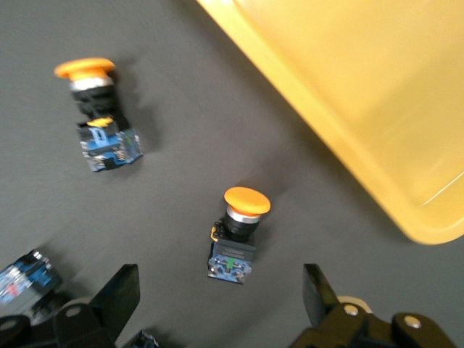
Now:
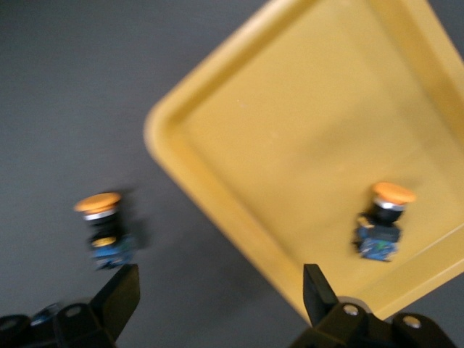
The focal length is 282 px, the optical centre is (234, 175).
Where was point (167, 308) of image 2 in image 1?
[193, 239]
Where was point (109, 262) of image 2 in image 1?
[110, 160]
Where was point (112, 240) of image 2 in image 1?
[111, 123]
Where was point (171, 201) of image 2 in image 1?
[191, 70]
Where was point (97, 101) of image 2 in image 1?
out of view
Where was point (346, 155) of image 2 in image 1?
out of view
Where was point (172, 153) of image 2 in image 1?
out of view
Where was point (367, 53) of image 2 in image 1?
out of view
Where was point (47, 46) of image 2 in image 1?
out of view
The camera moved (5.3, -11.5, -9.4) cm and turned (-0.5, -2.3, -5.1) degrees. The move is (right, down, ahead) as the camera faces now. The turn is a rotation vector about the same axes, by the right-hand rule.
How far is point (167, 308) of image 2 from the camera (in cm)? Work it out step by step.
Same point in image 1: (193, 239)
Lens distortion: small
With the camera's turn undone = (193, 239) rotated by (0.5, 2.3, 5.1) degrees = (199, 233)
Shift in y = 233 − 308 = -75 px
Pixels from centre = 233 − 175 = 58 px
Depth = (focal length × move down − pixels from centre × move ahead) / shift = (282 × (-11.5) − 58 × (-9.4)) / (-75) = (-3243 − (-545.2)) / (-75) = -2697.8 / (-75) = 36.0 cm
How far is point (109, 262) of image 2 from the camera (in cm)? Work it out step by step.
Same point in image 1: (110, 160)
Lens distortion: small
With the camera's turn undone = (110, 160) rotated by (0.5, 2.3, 5.1) degrees = (125, 148)
Shift in y = 148 − 262 = -114 px
Pixels from centre = 148 − 175 = -27 px
Depth = (focal length × move down − pixels from centre × move ahead) / shift = (282 × (-11.5) − (-27) × (-9.4)) / (-114) = (-3243 − 253.8) / (-114) = -3496.8 / (-114) = 30.7 cm
